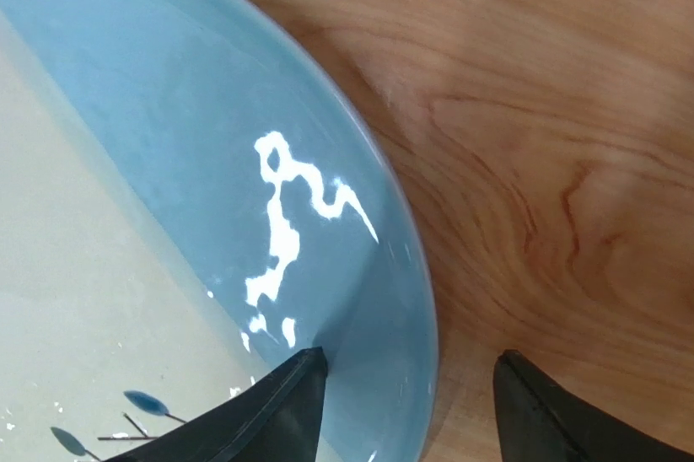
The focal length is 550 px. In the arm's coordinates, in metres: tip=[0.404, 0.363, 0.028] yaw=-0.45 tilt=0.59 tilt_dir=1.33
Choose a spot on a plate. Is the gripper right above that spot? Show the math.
Plate: pixel (147, 233)
Going straight down, the gripper lands at: (407, 354)
Error right in the picture ≈ -0.072 m
Error up in the picture ≈ 0.033 m
Picture right, in the arm's axes = (cos(yaw), sin(yaw)) = (cos(-0.45), sin(-0.45)) = (0.900, -0.435)
Picture up, in the arm's axes = (-sin(yaw), cos(yaw)) = (0.435, 0.900)
Move = error right × picture right + error up × picture up = -0.072 × (0.900, -0.435) + 0.033 × (0.435, 0.900) = (-0.050, 0.061) m
New position = tip + move = (0.404, 0.363) + (-0.050, 0.061) = (0.354, 0.424) m
Length of the move = √((-0.050)² + 0.061²) = 0.079 m
Lined up (within 0.02 m)? 0.079 ≥ 0.02, so no
